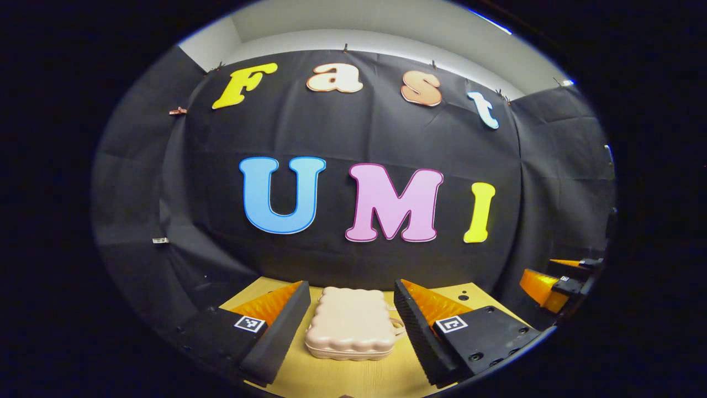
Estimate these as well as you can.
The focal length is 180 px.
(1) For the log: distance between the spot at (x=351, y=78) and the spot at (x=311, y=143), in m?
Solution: Straight line: 0.403 meters.
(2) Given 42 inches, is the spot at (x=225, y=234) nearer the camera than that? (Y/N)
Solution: Y.
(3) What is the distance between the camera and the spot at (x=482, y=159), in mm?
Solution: 648 millimeters or so.
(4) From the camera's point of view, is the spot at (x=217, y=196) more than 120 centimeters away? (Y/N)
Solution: N.
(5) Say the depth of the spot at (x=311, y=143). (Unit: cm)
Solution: Roughly 61.8 centimeters.
